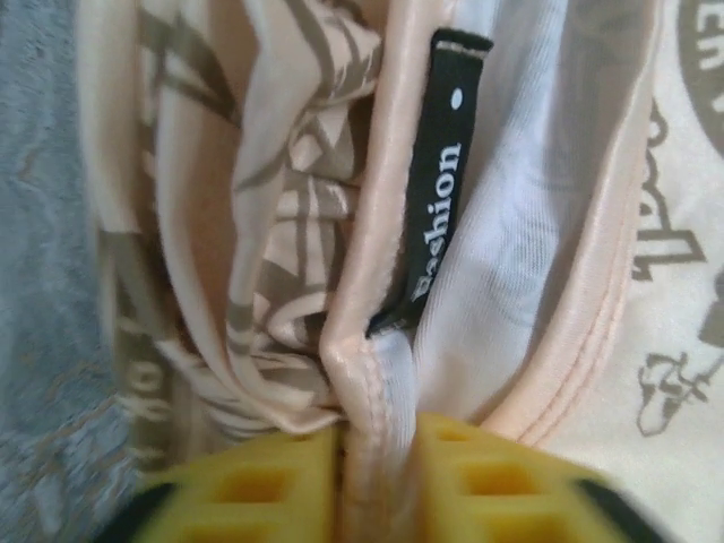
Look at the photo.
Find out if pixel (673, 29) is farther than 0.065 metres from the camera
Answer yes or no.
Yes.
